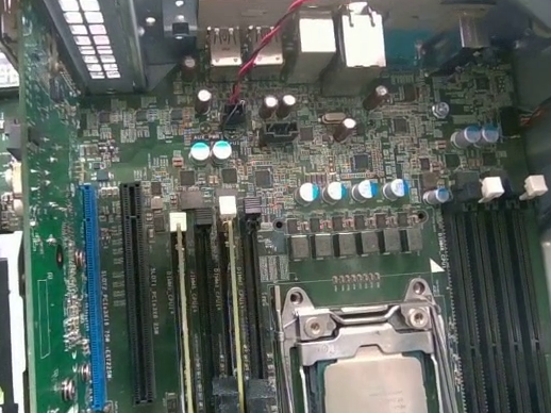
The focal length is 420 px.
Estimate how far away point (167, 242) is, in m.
0.18
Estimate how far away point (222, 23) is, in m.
0.17
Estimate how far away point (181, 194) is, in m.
0.18
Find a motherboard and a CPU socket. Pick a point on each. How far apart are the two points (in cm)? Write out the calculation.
Motherboard: pixel (323, 144), depth ~ 19.1 cm
CPU socket: pixel (377, 395), depth ~ 17.5 cm
Offset in the image plane ~ 11.0 cm
Depth offset = 19.1 - 17.5 = 1.6 cm
Total distance = sqrt(offset in the image plane**2 + depth offset**2) = sqrt(11.0**2 + 1.6**2) = 11.1 cm
